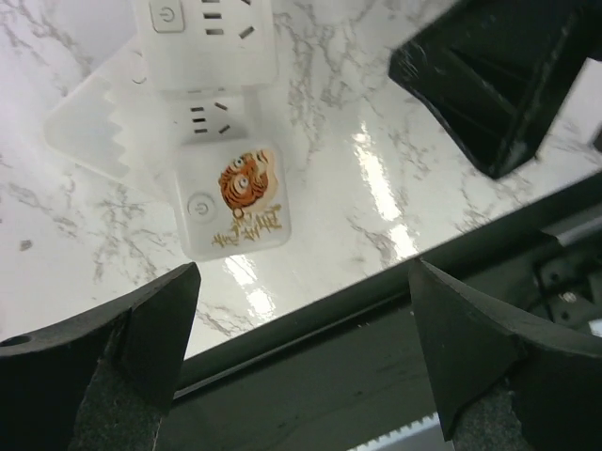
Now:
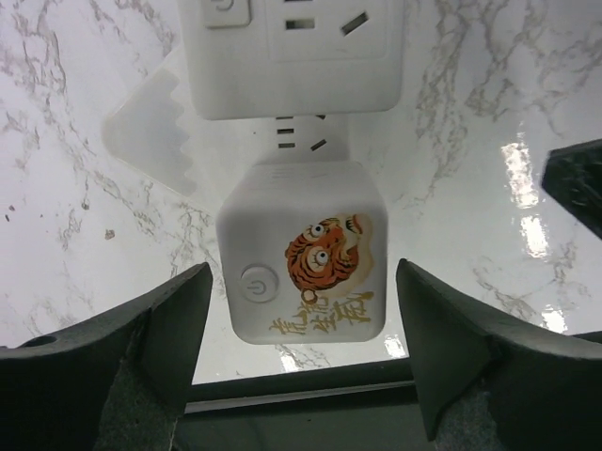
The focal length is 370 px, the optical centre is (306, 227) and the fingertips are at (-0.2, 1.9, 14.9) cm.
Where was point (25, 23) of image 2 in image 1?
out of view
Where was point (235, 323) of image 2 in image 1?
[186, 244]
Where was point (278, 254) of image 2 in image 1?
[213, 183]
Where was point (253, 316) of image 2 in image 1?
[200, 235]
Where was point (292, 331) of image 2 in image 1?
[228, 243]
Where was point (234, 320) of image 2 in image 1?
[185, 242]
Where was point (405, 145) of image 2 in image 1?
[285, 131]
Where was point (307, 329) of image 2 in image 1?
[239, 240]
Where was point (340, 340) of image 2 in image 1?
[263, 247]
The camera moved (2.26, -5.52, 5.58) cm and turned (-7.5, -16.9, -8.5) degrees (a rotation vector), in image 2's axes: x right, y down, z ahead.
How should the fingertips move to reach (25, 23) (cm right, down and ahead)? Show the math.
Match in image 1: out of view, so can't triangulate
Estimated depth ~ 21.4 cm
Right of the camera ~ -16.4 cm
Down from the camera ~ -12.0 cm
From the fingertips = (right, down, depth) - fingertips = (-16.4, -12.0, 21.4) - (-0.2, 1.9, 14.9) = (-16.2, -13.9, 6.5) cm
Between the fingers? no
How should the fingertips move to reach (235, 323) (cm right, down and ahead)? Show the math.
Match in image 1: (186, 244)
Lens distortion: small
Corrected for the turn = (186, 244) rotated by (7.5, 16.9, 8.5) degrees = (301, 186)
Disparity in y = 186 - 323 = -137 px
Pixels from centre = 186 - 227 = -41 px
Depth = (focal length * move down - pixels from centre * move ahead) / disparity = (370 * (-5.52) - (-41) * 5.58) / (-137) = (-2042.4 - (-228.78)) / (-137) = -1813.62 / (-137) = 13.2 cm
Right of the camera = (x - centre x) * depth / focal length = (235 - 306) * 13.2 / 370 = -2.5 cm
Down from the camera = (y - centre y) * depth / focal length = (323 - 227) * 13.2 / 370 = 3.4 cm
From the fingertips = (right, down, depth) - fingertips = (-2.5, 3.4, 13.2) - (-0.2, 1.9, 14.9) = (-2.3, 1.5, -1.7) cm
Between the fingers? maybe
